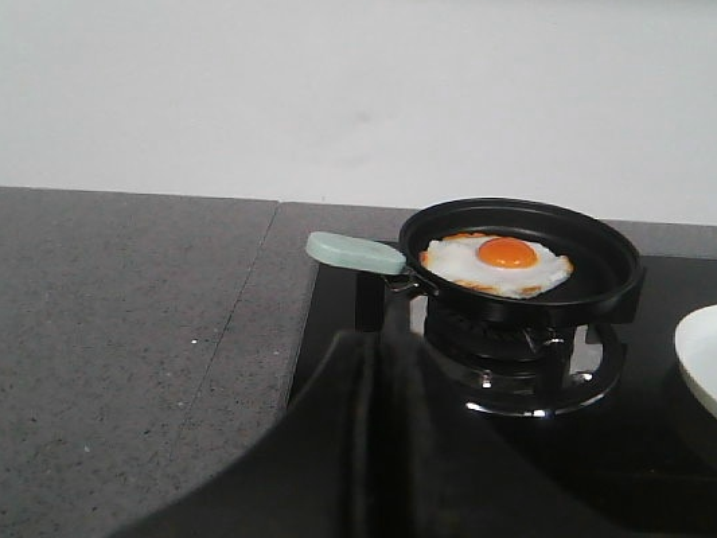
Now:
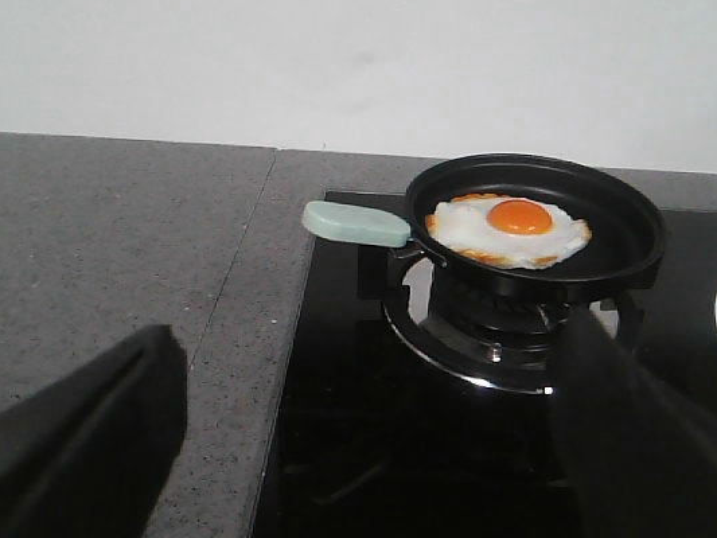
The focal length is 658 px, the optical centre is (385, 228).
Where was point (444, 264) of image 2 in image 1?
[437, 292]
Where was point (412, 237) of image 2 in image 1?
[407, 269]
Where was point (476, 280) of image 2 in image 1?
[466, 306]
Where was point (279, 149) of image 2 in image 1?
[280, 202]
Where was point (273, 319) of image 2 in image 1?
[276, 351]
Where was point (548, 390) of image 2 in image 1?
[536, 413]
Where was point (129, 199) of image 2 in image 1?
[139, 246]
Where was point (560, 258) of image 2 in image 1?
[544, 289]
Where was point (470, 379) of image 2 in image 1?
[461, 403]
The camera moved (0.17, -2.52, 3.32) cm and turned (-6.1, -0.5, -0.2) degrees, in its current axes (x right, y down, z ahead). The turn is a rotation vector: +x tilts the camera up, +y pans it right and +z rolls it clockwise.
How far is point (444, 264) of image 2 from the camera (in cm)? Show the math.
In image 1: (437, 292)
Lens distortion: small
Without the rotation = (437, 292) rotated by (6.1, 0.5, 0.2) degrees = (442, 222)
Disparity in y = 222 - 264 = -42 px
Pixels from centre = 222 - 228 = -6 px
Depth = (focal length * move down - pixels from centre * move ahead) / disparity = (658 * (-2.52) - (-6) * 3.32) / (-42) = (-1658.16 - (-19.92)) / (-42) = -1638.24 / (-42) = 39.0 cm
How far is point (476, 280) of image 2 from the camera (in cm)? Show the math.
In image 1: (466, 306)
Lens distortion: small
Without the rotation = (466, 306) rotated by (6.1, 0.5, 0.2) degrees = (471, 236)
Disparity in y = 236 - 280 = -44 px
Pixels from centre = 236 - 228 = 8 px
Depth = (focal length * move down - pixels from centre * move ahead) / disparity = (658 * (-2.52) - 8 * 3.32) / (-44) = (-1658.16 - 26.56) / (-44) = -1684.72 / (-44) = 38.3 cm
